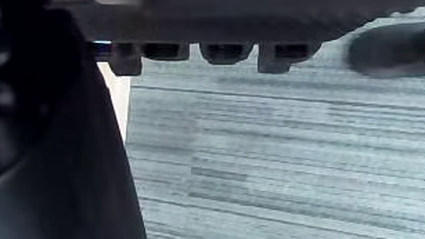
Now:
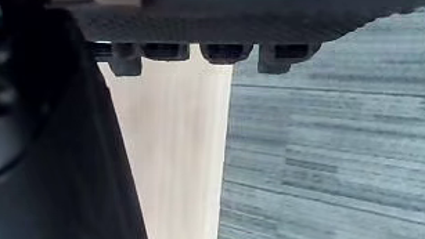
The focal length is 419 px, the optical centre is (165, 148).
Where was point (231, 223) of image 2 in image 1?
out of view
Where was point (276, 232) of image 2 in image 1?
out of view
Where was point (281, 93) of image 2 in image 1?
[187, 97]
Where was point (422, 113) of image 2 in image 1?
[330, 119]
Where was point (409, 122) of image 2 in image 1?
[317, 127]
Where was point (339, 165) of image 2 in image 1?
[249, 173]
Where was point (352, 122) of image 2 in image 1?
[261, 127]
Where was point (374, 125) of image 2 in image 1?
[283, 130]
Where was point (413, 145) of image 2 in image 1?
[320, 151]
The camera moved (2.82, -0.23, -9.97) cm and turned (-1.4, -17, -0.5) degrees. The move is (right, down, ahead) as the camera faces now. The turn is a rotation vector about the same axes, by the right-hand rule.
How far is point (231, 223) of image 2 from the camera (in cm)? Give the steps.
Same point in image 1: out of view, so can't triangulate
Depth by eye ≈ 79.8 cm
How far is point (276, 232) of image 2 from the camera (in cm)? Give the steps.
Same point in image 1: out of view, so can't triangulate
Depth by eye ≈ 74.5 cm
